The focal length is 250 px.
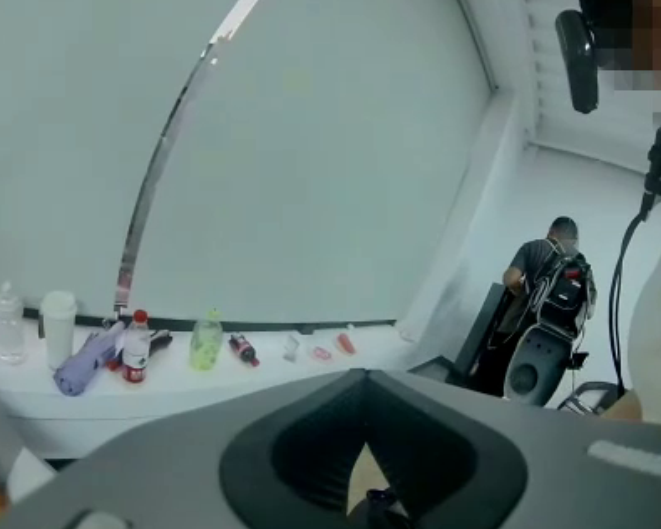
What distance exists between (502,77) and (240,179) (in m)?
2.173

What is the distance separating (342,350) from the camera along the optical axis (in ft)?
4.231

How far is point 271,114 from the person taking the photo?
70.0 cm

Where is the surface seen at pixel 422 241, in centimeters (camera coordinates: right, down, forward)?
(62.5, -15.3, 163.5)

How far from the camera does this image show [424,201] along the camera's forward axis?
1464 mm

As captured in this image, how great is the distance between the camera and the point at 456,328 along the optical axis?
8.217ft

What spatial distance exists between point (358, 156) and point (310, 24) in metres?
0.526

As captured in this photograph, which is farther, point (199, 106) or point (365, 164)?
point (365, 164)

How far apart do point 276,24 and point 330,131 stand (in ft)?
1.312

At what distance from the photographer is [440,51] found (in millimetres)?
1037

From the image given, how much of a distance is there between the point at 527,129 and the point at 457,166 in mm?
1410

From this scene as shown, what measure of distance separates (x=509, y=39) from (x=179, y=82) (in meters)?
1.990

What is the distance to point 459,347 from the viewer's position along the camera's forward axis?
247.5 cm

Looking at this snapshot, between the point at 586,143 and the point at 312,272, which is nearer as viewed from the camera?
the point at 312,272

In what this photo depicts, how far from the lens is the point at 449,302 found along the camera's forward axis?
1.974 metres

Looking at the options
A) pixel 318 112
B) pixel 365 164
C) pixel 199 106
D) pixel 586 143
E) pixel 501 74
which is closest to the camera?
pixel 199 106

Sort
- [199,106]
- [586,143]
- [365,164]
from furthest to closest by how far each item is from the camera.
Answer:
1. [586,143]
2. [365,164]
3. [199,106]

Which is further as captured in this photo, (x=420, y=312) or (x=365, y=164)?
(x=420, y=312)

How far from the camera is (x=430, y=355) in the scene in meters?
2.232

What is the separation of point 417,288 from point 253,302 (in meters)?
1.343

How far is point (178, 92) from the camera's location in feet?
1.707

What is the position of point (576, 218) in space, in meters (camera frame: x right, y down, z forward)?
(2.489, -0.453, 1.839)

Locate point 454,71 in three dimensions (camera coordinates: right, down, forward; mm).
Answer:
(726, -1187, 1178)
